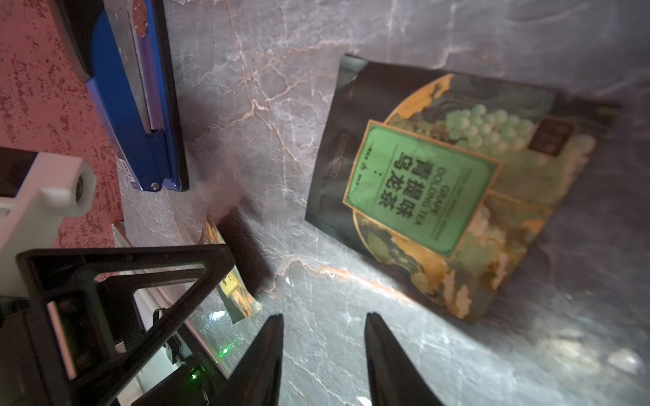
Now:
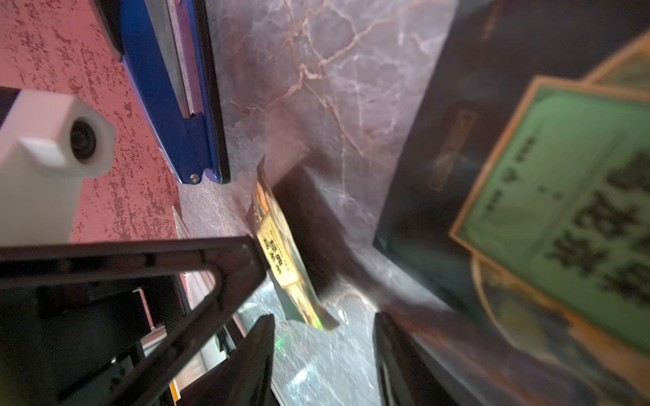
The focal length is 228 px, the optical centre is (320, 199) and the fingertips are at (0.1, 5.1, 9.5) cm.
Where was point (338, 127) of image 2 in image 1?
[279, 142]
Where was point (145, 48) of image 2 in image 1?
[111, 72]
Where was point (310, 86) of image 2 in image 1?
[260, 114]
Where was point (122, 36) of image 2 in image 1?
[92, 61]
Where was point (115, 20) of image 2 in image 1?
[86, 45]
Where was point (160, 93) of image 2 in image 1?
[124, 111]
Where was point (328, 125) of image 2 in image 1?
[273, 141]
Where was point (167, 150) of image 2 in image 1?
[129, 161]
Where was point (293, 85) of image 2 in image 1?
[247, 112]
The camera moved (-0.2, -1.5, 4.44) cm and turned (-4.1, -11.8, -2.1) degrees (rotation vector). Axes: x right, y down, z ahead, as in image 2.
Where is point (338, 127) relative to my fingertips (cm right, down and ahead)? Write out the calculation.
Same point in image 1: (279, 142)
Lens distortion: small, but non-square pixels can throw off triangulation
Depth ≈ 9.1 cm
Right of the camera ≈ 0.7 cm
Down from the camera ≈ -2.7 cm
From the fingertips = (right, down, depth) − fingertips = (0.7, -2.7, 9.1) − (0.1, 5.1, 9.5) = (0.6, -7.8, -0.4) cm
Between the fingers? no
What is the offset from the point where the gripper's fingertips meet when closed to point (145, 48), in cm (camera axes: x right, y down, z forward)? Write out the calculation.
Same point in image 1: (111, 72)
Lens distortion: small
Corrected for the turn = (111, 72) rotated by (4.1, 11.8, 2.1) degrees = (183, 64)
Shift in x = 183 − 145 = 38 px
Pixels from centre = 183 − 320 = -137 px
Depth = (focal length × move right − pixels from centre × move ahead) ÷ shift = (228 × (-0.2) − (-137) × 4.44) ÷ 38 = (-45.6 − (-608.28)) ÷ 38 = 562.68 ÷ 38 = 14.8 cm
Right of the camera ≈ -11.5 cm
Down from the camera ≈ -9.1 cm
From the fingertips = (right, down, depth) − fingertips = (-11.5, -9.1, 14.8) − (0.1, 5.1, 9.5) = (-11.6, -14.2, 5.3) cm
Between the fingers? no
